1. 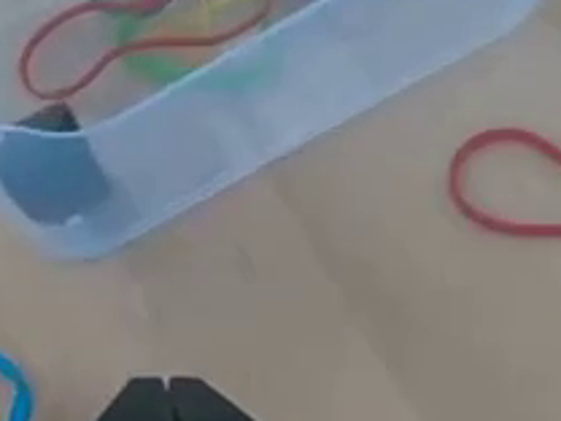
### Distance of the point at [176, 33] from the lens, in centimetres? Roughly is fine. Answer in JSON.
{"result_cm": 31}

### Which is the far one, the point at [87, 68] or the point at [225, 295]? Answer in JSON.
{"result": "point at [87, 68]"}

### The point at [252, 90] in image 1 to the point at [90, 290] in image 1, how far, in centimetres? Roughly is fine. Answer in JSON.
{"result_cm": 8}

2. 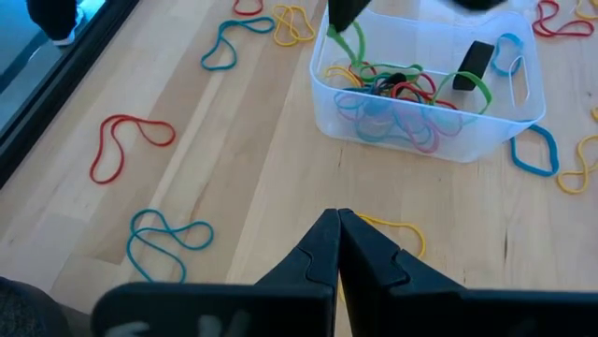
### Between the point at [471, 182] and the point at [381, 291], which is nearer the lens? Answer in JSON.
{"result": "point at [381, 291]"}

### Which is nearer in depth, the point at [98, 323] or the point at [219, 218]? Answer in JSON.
{"result": "point at [98, 323]"}

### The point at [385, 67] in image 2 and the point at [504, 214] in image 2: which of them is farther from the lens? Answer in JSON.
{"result": "point at [385, 67] in image 2"}

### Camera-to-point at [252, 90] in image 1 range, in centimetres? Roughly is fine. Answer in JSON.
{"result_cm": 25}

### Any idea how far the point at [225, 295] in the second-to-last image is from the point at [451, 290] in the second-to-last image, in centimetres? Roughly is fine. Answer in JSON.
{"result_cm": 6}

